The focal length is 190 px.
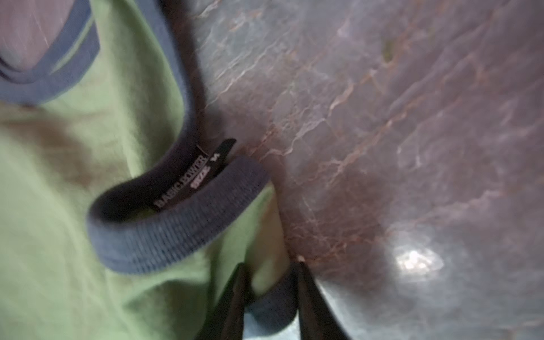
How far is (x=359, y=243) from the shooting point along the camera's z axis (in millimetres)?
88

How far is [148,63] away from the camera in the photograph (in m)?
0.10

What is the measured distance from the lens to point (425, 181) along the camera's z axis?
7.7 cm

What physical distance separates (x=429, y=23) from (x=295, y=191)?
0.271 feet

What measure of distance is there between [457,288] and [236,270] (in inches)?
3.61

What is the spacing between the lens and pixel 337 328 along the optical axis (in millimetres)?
61

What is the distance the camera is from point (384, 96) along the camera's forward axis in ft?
0.26

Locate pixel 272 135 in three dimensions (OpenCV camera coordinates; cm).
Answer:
(0.2, -1.5, 9.8)

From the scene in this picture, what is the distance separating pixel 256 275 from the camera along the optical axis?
3.29 inches

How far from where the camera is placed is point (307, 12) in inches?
3.43

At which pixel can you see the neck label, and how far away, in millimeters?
(191,180), 95 millimeters

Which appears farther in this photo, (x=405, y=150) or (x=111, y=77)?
(x=111, y=77)

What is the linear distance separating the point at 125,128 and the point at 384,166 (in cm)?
12.7

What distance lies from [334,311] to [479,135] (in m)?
0.09

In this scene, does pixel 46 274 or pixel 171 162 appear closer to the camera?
pixel 171 162

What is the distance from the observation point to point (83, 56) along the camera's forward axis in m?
0.12

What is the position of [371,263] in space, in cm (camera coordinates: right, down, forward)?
(4.7, 4.2, 8.7)

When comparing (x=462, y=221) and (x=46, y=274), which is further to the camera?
(x=46, y=274)
